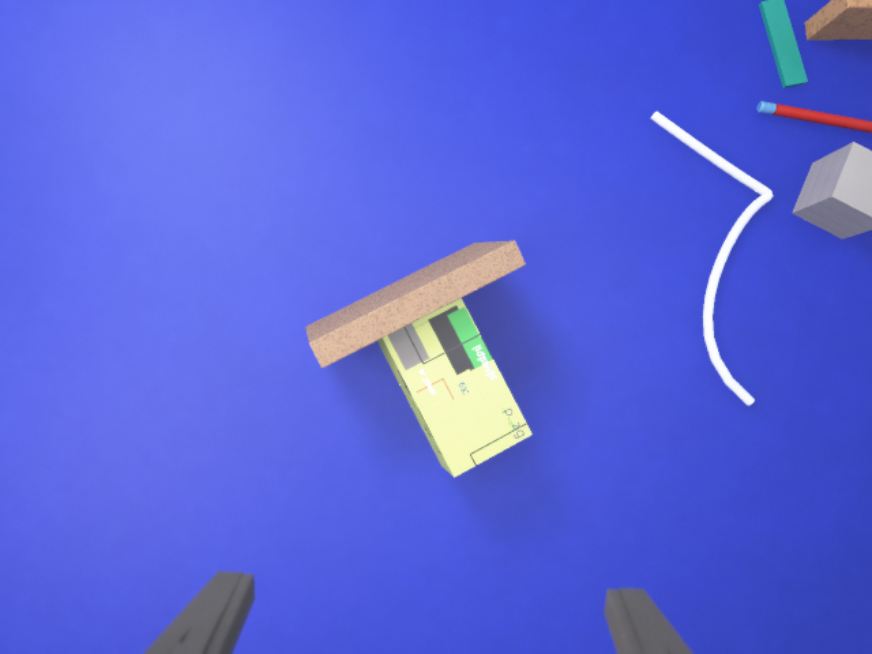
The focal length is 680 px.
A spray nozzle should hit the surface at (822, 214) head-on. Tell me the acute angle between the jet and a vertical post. 90 degrees
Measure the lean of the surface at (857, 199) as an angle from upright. 89 degrees
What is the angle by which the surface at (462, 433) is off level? 0 degrees
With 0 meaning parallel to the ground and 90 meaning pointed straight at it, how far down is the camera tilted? 82 degrees
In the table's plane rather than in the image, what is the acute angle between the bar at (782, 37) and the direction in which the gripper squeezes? 74 degrees
